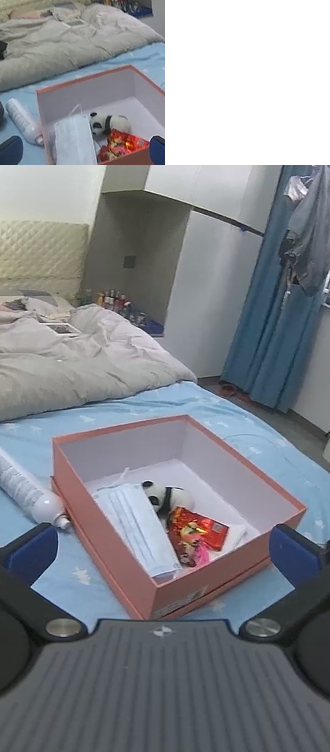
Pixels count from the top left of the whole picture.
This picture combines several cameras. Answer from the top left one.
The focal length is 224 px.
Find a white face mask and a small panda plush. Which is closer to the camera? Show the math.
White face mask: at (75, 142), depth ≈ 50.9 cm
Small panda plush: at (105, 123), depth ≈ 57.5 cm
Comparison: 50.9 < 57.5
Closer: white face mask
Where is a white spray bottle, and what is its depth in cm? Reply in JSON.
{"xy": [23, 122], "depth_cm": 62.9}
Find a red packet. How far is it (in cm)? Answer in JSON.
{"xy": [125, 141], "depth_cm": 51.9}
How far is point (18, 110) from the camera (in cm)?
67.7
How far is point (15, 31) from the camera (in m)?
1.27
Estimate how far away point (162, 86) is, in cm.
76.7
